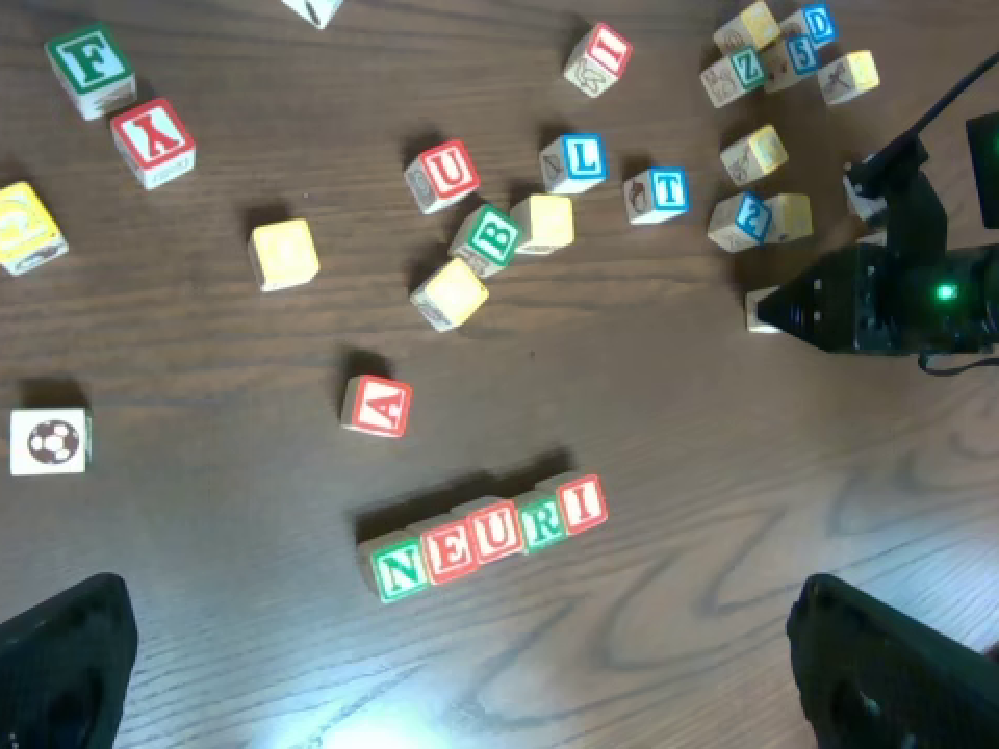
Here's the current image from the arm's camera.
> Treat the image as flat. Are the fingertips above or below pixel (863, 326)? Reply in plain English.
The fingertips appear below pixel (863, 326) in the image.
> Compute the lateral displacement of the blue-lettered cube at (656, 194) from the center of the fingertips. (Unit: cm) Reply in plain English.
The left-right offset of the blue-lettered cube at (656, 194) with respect to the end effector is 13.6cm to the right.
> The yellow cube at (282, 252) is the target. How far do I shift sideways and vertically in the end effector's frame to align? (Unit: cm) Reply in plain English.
To center the yellow cube at (282, 252) on the tool axis, the gripper moves 9.4cm to the left and 2.9cm down.
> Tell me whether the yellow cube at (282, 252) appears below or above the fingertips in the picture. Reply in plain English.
The yellow cube at (282, 252) appears above the fingertips in the picture.
